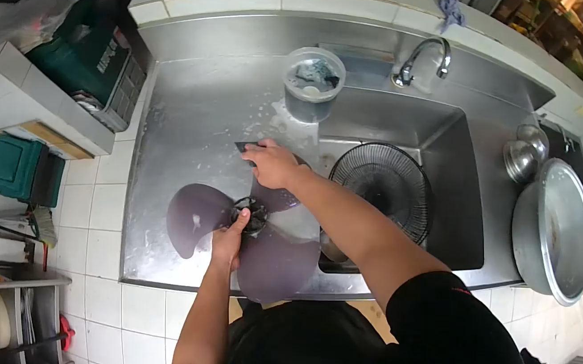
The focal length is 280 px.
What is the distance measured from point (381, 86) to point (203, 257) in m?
0.716

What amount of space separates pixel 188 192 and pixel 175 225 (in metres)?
0.090

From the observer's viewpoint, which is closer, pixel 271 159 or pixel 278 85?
pixel 271 159

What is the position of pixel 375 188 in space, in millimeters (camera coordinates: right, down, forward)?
(314, 19, 991)

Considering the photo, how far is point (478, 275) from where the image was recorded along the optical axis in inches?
23.21

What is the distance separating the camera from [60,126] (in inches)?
38.64

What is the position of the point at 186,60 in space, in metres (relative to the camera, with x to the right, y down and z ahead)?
(-0.307, -0.380, 0.738)

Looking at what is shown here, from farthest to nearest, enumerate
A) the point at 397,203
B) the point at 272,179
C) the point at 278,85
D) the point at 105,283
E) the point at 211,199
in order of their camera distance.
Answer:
the point at 105,283 → the point at 397,203 → the point at 278,85 → the point at 211,199 → the point at 272,179

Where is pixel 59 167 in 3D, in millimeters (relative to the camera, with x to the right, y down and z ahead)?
(-1448, -143, 1275)

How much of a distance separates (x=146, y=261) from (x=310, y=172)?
1.425 ft

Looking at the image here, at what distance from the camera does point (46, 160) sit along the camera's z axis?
112.2 cm

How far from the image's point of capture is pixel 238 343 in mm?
1143

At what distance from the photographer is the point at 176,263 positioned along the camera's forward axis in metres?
0.573

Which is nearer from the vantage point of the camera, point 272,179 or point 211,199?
point 272,179

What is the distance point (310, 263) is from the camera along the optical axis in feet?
1.837

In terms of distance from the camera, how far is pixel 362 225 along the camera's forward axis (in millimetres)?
381

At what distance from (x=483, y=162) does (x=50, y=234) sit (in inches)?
83.86

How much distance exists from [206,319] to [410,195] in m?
0.869

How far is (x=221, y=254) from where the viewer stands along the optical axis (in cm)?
51.2

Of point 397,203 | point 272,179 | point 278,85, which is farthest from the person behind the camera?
point 397,203

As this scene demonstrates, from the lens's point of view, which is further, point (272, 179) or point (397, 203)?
point (397, 203)

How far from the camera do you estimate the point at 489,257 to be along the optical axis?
0.614 metres

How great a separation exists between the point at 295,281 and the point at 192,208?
0.919 feet
